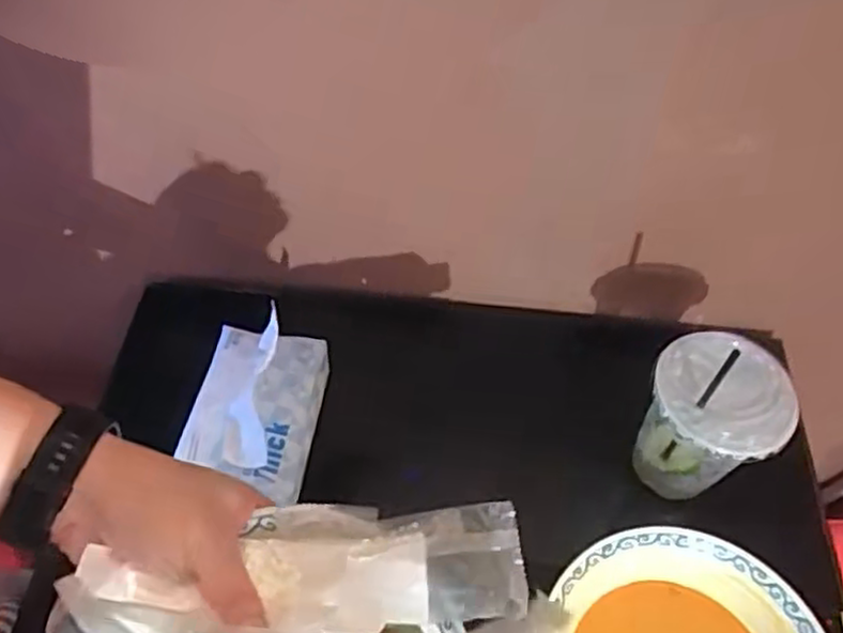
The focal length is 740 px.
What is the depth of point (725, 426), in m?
0.510
